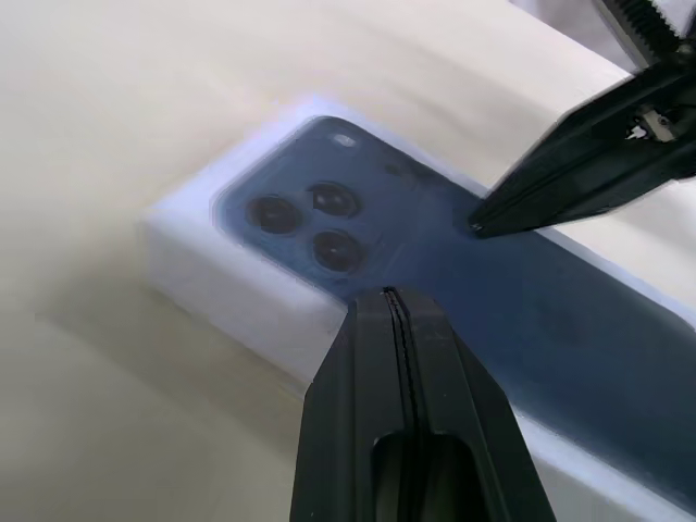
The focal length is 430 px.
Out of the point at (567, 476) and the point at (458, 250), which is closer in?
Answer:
the point at (567, 476)
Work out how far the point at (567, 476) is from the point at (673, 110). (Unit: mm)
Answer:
107 millimetres
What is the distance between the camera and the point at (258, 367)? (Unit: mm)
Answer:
114 millimetres
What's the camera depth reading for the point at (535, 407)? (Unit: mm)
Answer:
100 millimetres
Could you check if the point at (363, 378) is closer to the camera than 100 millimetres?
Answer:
yes
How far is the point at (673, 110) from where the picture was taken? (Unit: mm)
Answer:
123 millimetres
